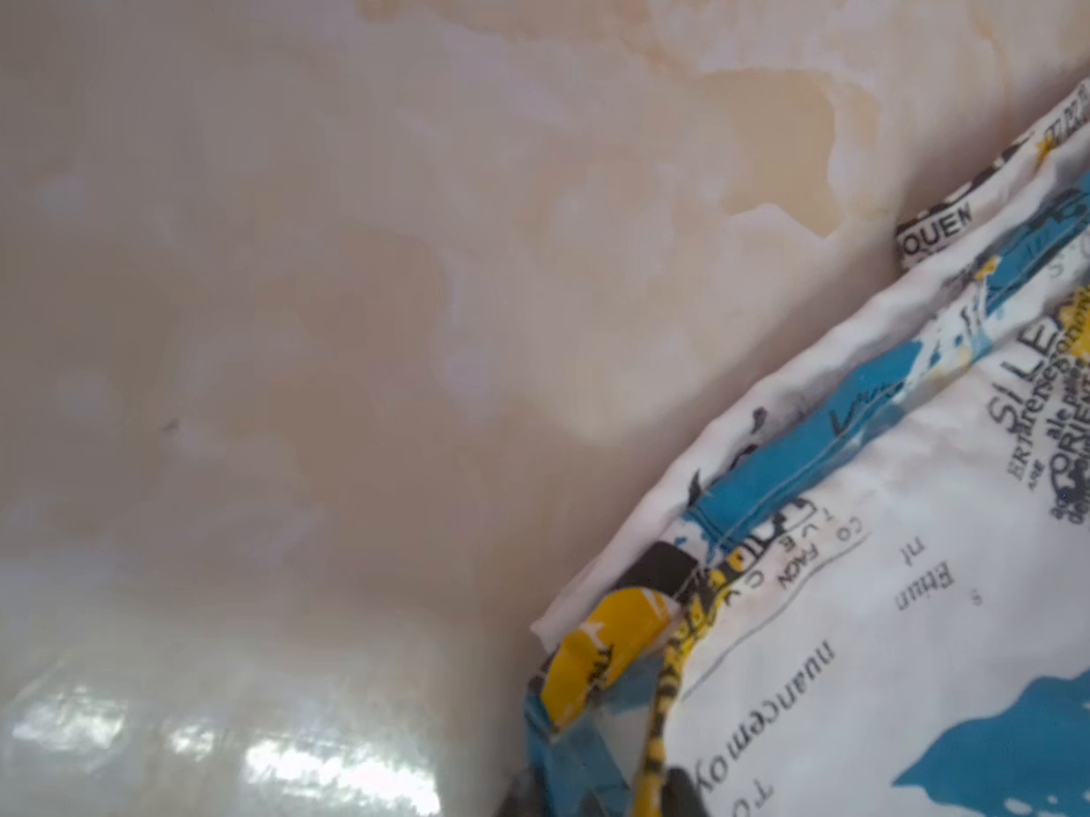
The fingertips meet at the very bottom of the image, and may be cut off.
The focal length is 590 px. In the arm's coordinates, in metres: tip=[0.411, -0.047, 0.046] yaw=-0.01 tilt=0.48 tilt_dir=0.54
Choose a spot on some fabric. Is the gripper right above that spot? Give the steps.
Fabric: at (987, 640)
Spot straight below the gripper: (526, 682)
Error right in the picture ≈ 0.091 m
Error up in the picture ≈ 0.007 m
Picture right, in the arm's axes = (cos(yaw), sin(yaw)) = (cos(-0.01), sin(-0.01)) = (1.000, -0.010)
Picture up, in the arm's axes = (-sin(yaw), cos(yaw)) = (0.010, 1.000)
Move = error right × picture right + error up × picture up = 0.091 × (1.000, -0.010) + 0.007 × (0.010, 1.000) = (0.091, 0.006) m
Goal = tip + move = (0.411, -0.047) + (0.091, 0.006) = (0.502, -0.041) m
Distance to move = √(0.091² + 0.006²) = 0.091 m
Lined up (within 0.02 m)? 0.091 ≥ 0.02, so no
